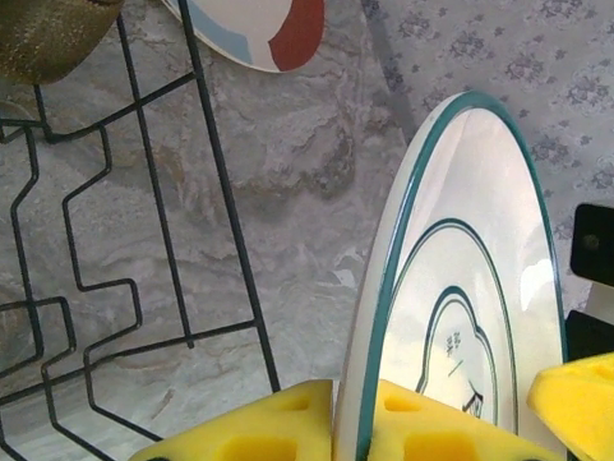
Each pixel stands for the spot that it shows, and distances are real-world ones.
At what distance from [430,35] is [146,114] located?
1.591 ft

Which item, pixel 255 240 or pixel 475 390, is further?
pixel 255 240

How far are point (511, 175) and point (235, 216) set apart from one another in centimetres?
15.2

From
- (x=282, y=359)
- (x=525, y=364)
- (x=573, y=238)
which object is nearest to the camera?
(x=525, y=364)

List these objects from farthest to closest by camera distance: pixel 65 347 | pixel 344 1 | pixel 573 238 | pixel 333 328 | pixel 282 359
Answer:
pixel 344 1, pixel 333 328, pixel 282 359, pixel 65 347, pixel 573 238

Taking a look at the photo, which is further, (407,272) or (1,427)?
(1,427)

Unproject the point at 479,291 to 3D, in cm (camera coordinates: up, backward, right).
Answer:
(-2.2, -17.8, 6.2)

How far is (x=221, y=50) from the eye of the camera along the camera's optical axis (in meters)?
0.43

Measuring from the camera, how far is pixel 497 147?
0.537ft

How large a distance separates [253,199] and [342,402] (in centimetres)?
38.9

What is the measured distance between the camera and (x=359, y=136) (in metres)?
0.61

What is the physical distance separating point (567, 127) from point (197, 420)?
1.874 feet

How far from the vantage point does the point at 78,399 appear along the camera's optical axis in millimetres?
310

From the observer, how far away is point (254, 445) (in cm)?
7.1

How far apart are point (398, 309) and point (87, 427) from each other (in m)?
0.26

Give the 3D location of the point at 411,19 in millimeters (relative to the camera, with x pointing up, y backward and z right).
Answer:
(311, -722, 154)

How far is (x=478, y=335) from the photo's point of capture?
179mm

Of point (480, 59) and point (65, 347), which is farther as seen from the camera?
point (480, 59)

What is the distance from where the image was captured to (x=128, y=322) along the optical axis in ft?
1.13

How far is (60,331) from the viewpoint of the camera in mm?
311

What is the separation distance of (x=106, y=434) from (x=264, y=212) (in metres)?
0.22

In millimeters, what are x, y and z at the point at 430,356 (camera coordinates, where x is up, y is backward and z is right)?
(-38, -148, 37)

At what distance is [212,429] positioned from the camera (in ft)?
0.24
